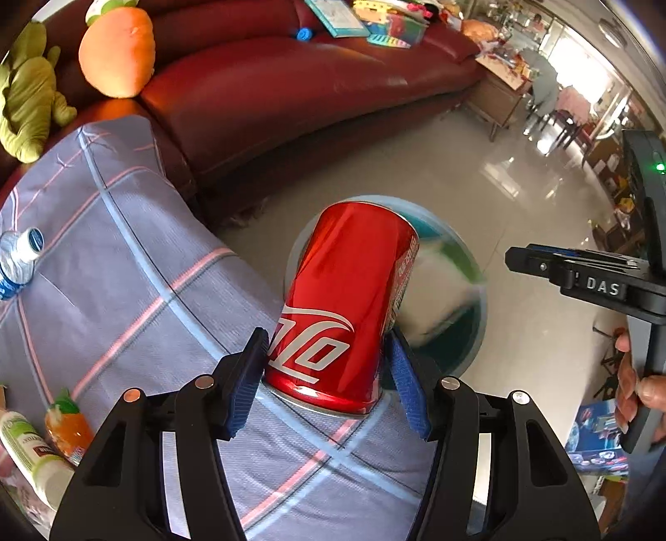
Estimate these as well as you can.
How much distance separates the camera from the red soda can near (343, 303)? A rough figure will do.
Its depth is about 10 centimetres.
Which is nearest the camera out of the bin near (465, 341) and the table near (124, 258)?
It looks like the table is nearer.
Range to the spot at pixel (473, 322)? A rough figure will do.
Close to 25 centimetres.
What depth would a depth sensor at the camera report for the blurred box near (441, 283)? A rough figure will do.
That's 27 centimetres.
If I drew a straight line from the blurred box near (441, 283) to the table near (124, 258), how long would it be? A rough figure will do.
Roughly 31 centimetres in a straight line.
